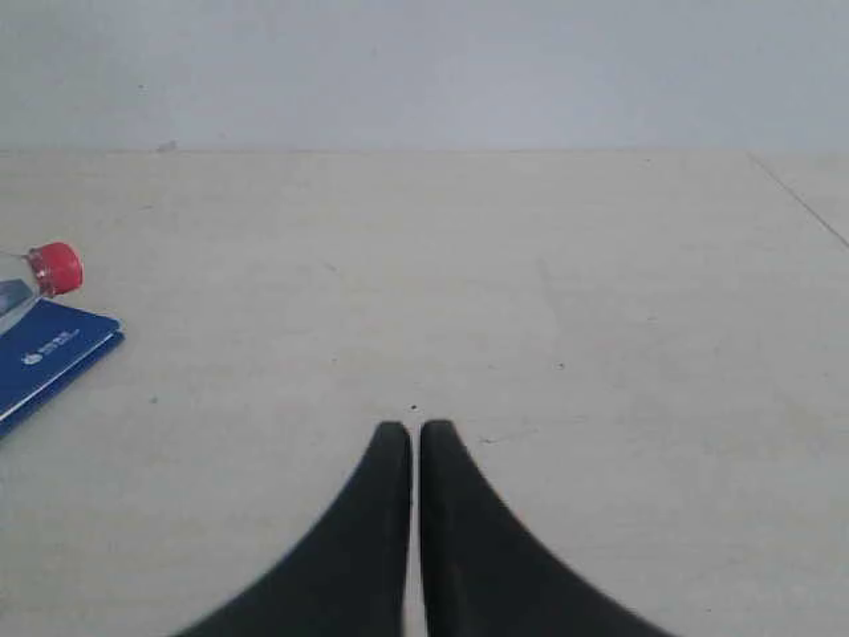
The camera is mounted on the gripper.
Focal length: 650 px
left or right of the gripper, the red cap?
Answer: left
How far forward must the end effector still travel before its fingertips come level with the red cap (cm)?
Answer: 29.4 cm
